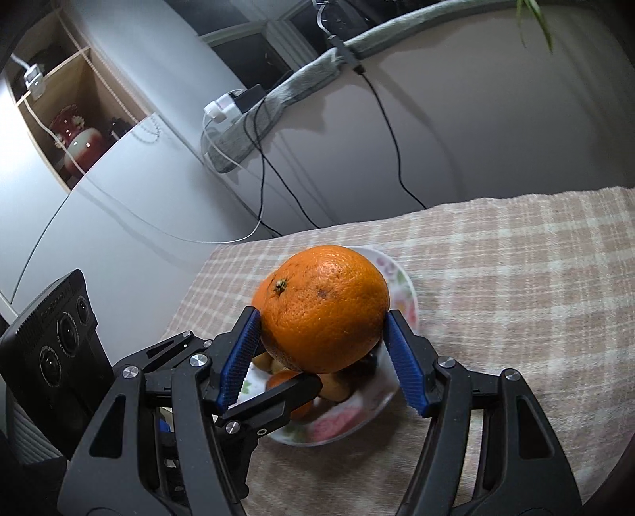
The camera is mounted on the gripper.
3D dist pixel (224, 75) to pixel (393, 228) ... 757 mm
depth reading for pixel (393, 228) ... 260 mm
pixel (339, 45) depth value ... 233 mm
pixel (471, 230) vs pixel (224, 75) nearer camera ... pixel (471, 230)
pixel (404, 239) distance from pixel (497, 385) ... 189 mm
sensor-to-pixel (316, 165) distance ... 459 mm
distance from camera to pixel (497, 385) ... 61 mm
